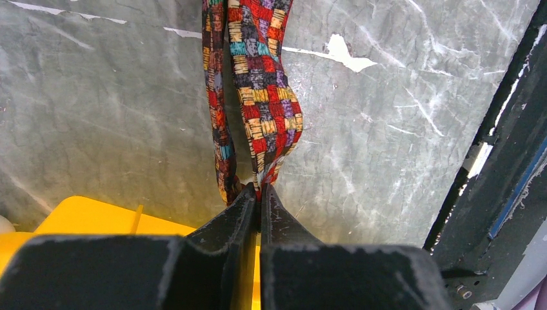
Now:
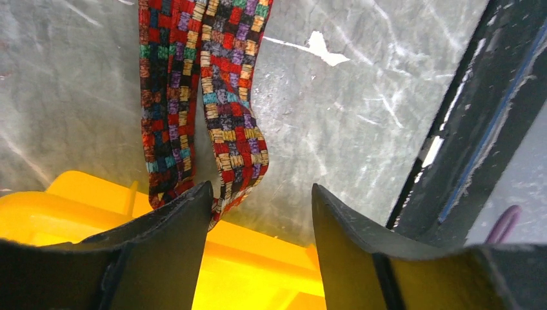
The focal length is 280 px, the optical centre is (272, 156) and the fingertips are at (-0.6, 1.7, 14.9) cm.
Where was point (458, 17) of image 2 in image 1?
[511, 1]
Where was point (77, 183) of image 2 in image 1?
[79, 209]
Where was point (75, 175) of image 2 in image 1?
[77, 202]
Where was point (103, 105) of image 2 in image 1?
[103, 133]
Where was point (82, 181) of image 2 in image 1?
[85, 207]
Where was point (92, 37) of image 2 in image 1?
[85, 62]
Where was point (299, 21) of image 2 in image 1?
[315, 24]
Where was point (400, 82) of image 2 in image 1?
[438, 84]
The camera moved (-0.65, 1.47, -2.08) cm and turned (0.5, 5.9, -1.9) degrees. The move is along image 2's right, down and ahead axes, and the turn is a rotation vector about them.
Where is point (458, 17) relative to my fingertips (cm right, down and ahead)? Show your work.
Same point in image 1: (511, 1)
Lens distortion: small
Corrected for the turn = (511, 1) rotated by (-0.5, -5.9, 1.9) degrees = (469, 23)
Shift in x = 469 - 458 = 11 px
Pixels from centre = 469 - 272 = 197 px
Depth = (focal length * move right - pixels from centre * move ahead) / shift = (280 * (-0.65) - 197 * (-2.08)) / 11 = (-182 - (-409.76)) / 11 = 227.76 / 11 = 20.7 cm
Right of the camera ≈ 14.0 cm
Down from the camera ≈ -10.5 cm
Offset = (right, down, depth) - fingertips = (14.0, -10.5, 20.7) - (-0.6, 1.7, 14.9) = (14.6, -12.2, 5.8) cm
Between the fingers? no
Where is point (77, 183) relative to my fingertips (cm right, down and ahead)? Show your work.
Same point in image 1: (79, 209)
Lens distortion: small
Corrected for the turn = (79, 209) rotated by (-0.5, -5.9, 1.9) degrees = (31, 209)
Shift in x = 31 - 77 = -46 px
Pixels from centre = 31 - 272 = -241 px
Depth = (focal length * move right - pixels from centre * move ahead) / shift = (280 * (-0.65) - (-241) * (-2.08)) / (-46) = (-182 - 501.28) / (-46) = -683.28 / (-46) = 14.9 cm
Right of the camera ≈ -10.6 cm
Down from the camera ≈ 1.4 cm
Offset = (right, down, depth) - fingertips = (-10.6, 1.4, 14.9) - (-0.6, 1.7, 14.9) = (-10.0, -0.3, 0.0) cm
Between the fingers? no
